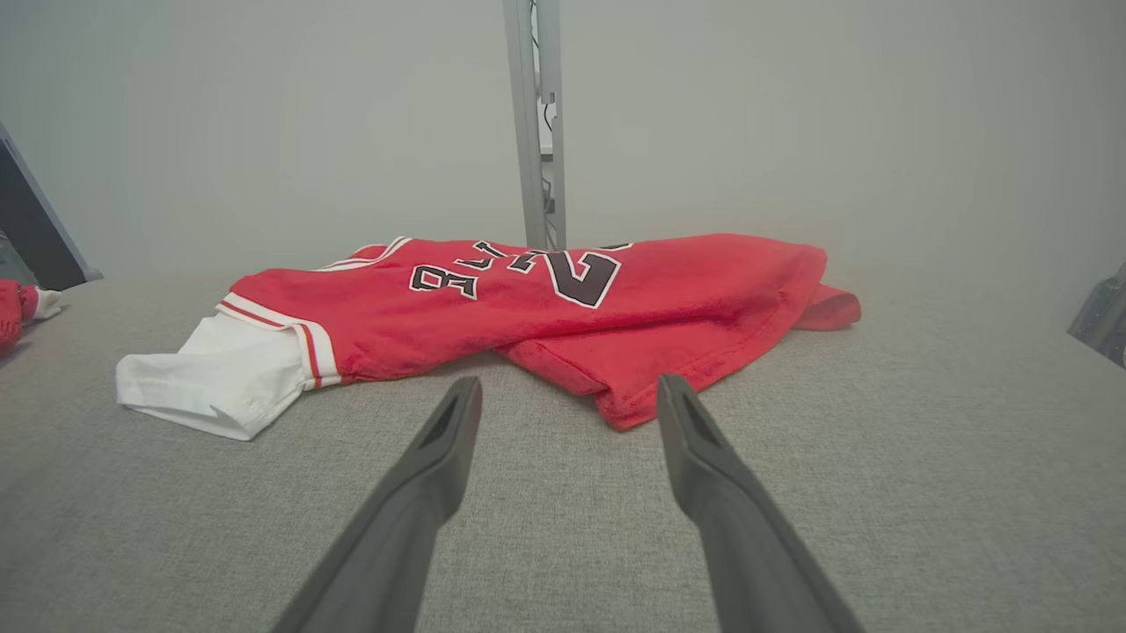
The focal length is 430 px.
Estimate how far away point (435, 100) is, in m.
0.658
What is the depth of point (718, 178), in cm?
67.6
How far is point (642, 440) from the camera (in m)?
0.222
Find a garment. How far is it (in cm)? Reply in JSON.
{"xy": [611, 315], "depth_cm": 27.3}
